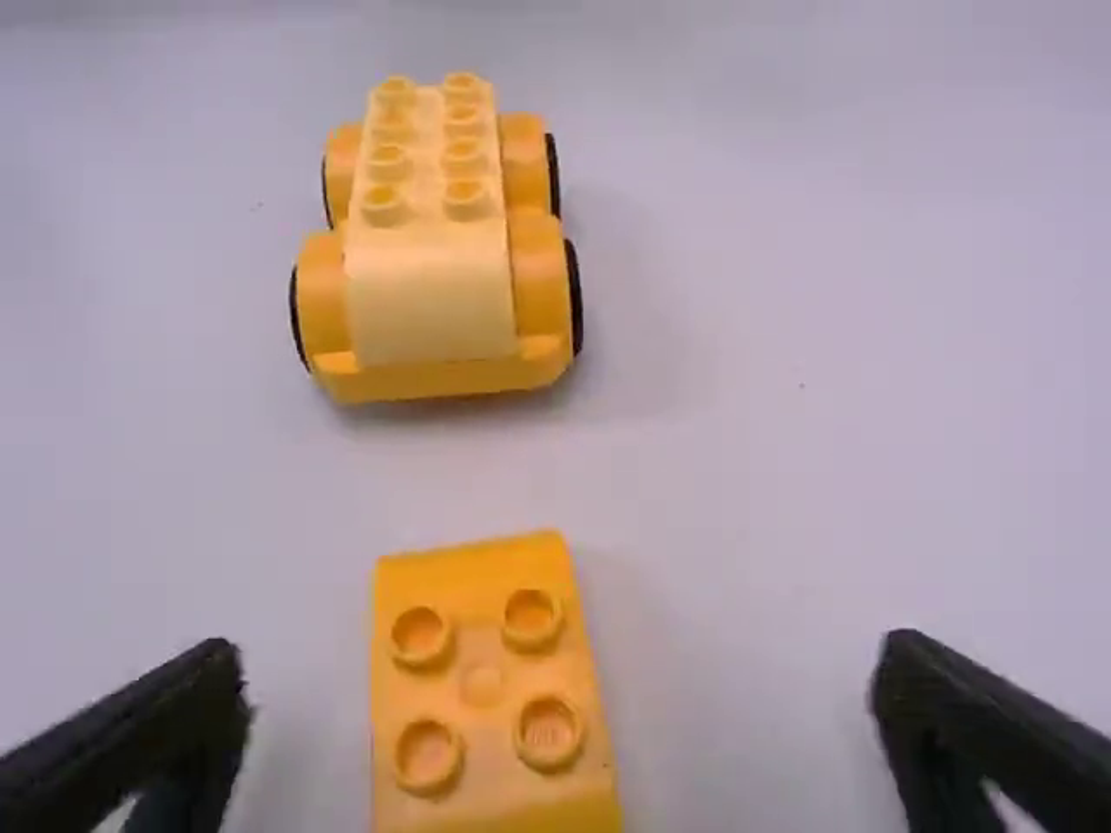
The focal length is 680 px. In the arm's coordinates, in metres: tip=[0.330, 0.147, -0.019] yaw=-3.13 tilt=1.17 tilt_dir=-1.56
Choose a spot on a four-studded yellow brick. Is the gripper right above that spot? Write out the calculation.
Four-studded yellow brick: pixel (495, 696)
Spot straight below the gripper: (562, 675)
Error right in the picture ≈ -0.009 m
Error up in the picture ≈ -0.003 m
Picture right, in the arm's axes = (cos(yaw), sin(yaw)) = (cos(-3.13), sin(-3.13)) = (-1.000, -0.012)
Picture up, in the arm's axes = (-sin(yaw), cos(yaw)) = (0.012, -1.000)
Move = error right · picture right + error up · picture up = -0.009 · (-1.000, -0.012) + (-0.003) · (0.012, -1.000) = (0.009, 0.003) m
Goal = tip + move = (0.330, 0.147) + (0.009, 0.003) = (0.339, 0.150) m
Distance to move = √(0.009² + 0.003²) = 0.009 m
Lined up (within 0.02 m)? 0.009 < 0.02, so yes
